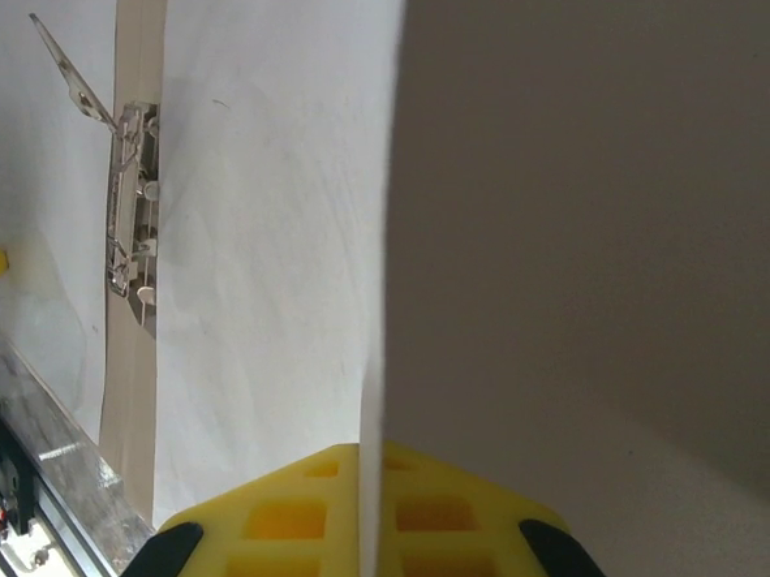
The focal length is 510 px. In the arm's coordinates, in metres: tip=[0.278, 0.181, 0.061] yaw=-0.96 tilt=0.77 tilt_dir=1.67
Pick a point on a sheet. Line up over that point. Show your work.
Sheet: pixel (275, 222)
Going straight down, the gripper lands at: (477, 400)
Gap right in the picture ≈ -0.074 m
Gap up in the picture ≈ 0.046 m
Picture right, in the arm's axes = (cos(yaw), sin(yaw)) = (cos(-0.96), sin(-0.96)) = (0.574, -0.819)
Picture up, in the arm's axes = (-sin(yaw), cos(yaw)) = (0.819, 0.574)
Move = gap right * picture right + gap up * picture up = -0.074 * (0.574, -0.819) + 0.046 * (0.819, 0.574) = (-0.005, 0.087) m
New position = tip + move = (0.278, 0.181) + (-0.005, 0.087) = (0.273, 0.268) m
Length of the move = sqrt((-0.005)^2 + 0.087^2) = 0.087 m
Lined up before moving (within 0.02 m)? 0.087 >= 0.02, so no
